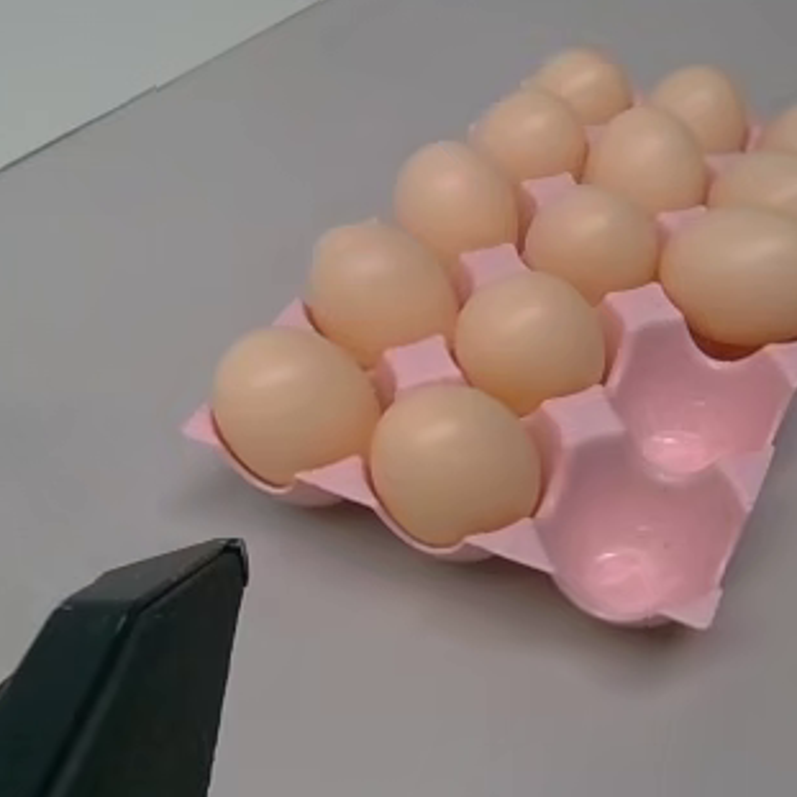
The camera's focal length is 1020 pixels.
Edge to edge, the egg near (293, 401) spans 4 cm.
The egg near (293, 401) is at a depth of 23 cm.
